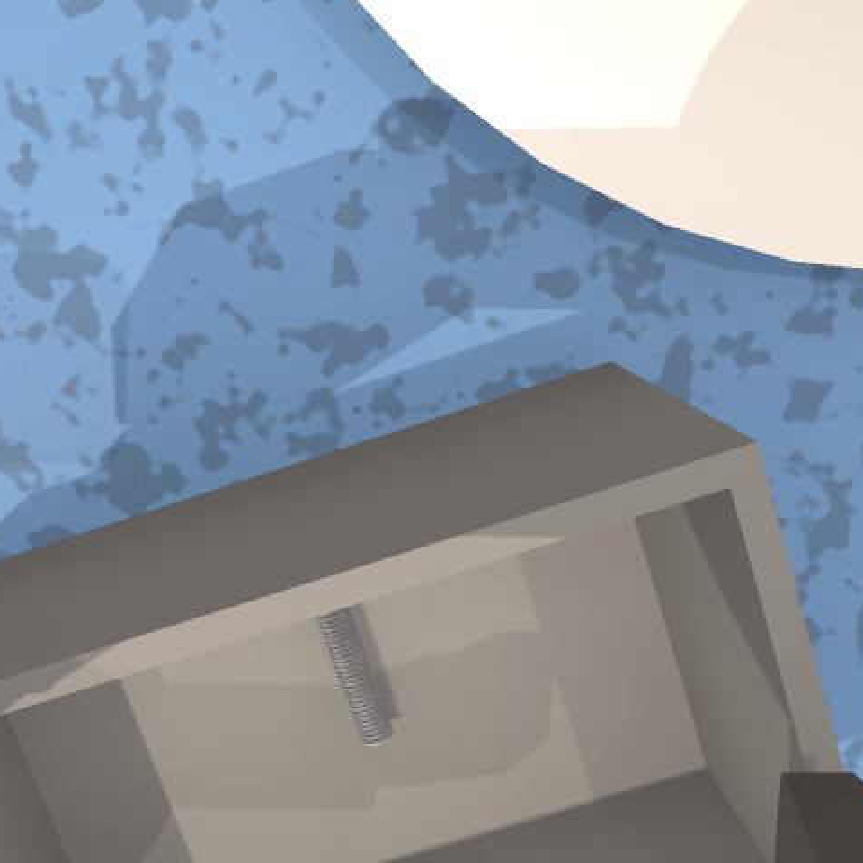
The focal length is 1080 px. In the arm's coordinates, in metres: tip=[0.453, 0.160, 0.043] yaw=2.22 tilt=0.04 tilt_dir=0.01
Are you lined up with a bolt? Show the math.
Bolt: at (356, 676)
Going straight down, the gripper lands at: (320, 612)
Gap right in the image ≈ 0.007 m
Gap up in the image ≈ -0.013 m
Image right, in the arm's axes = (cos(yaw), sin(yaw)) = (cos(2.22), sin(2.22)) = (-0.605, 0.797)
Image up, in the arm's axes = (-sin(yaw), cos(yaw)) = (-0.797, -0.605)
Move = gap right × image right + gap up × image up = 0.007 × (-0.605, 0.797) + (-0.013) × (-0.797, -0.605) = (0.006, 0.013) m
Goal = tip + move = (0.453, 0.160) + (0.006, 0.013) = (0.459, 0.173) m
Length of the move = √(0.006² + 0.013²) = 0.014 m
Lined up (within 0.02 m)? 0.014 < 0.02, so yes
